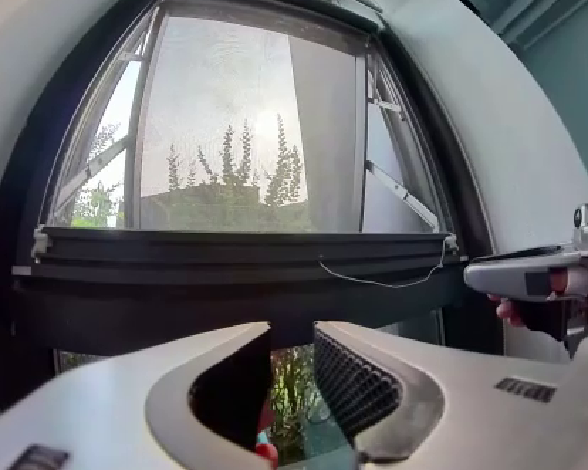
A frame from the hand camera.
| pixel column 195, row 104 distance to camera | 19 inches. |
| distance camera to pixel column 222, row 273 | 9 inches. |
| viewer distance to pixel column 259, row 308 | 9 inches. |
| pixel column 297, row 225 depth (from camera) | 26 inches. |
